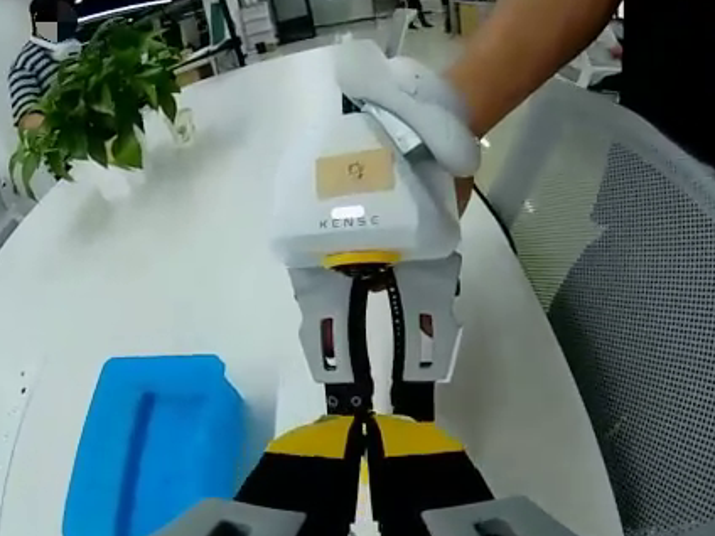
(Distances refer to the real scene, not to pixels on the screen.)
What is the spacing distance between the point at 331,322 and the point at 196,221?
1.235 feet

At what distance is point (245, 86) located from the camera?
1103 millimetres

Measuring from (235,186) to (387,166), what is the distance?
47.0 cm

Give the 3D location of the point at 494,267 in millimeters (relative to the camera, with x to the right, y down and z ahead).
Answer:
(129, 0, 318)

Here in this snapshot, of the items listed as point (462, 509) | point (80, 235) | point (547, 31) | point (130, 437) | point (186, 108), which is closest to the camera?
point (462, 509)

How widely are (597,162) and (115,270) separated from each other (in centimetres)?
59.7

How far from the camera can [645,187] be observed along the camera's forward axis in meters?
0.214

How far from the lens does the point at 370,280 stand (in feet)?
0.614

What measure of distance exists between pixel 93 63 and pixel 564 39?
2.318 ft

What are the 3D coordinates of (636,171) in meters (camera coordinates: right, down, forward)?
(0.233, -0.079, 0.222)

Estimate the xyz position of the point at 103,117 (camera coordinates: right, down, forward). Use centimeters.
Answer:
(-42.9, -24.9, 44.7)

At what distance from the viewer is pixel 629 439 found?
181 mm

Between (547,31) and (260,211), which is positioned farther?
(260,211)

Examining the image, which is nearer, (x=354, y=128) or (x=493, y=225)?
(x=354, y=128)

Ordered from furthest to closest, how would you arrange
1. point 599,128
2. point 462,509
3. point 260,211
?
1. point 260,211
2. point 599,128
3. point 462,509

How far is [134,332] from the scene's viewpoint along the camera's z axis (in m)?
0.331

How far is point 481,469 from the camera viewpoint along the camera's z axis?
7.66 inches

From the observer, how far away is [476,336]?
27.0 cm

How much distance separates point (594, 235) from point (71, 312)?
0.629 meters

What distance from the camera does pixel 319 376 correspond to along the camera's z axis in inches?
6.91

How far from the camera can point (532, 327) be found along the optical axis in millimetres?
264

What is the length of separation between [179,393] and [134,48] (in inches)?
23.93

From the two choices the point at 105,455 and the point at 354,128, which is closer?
the point at 354,128
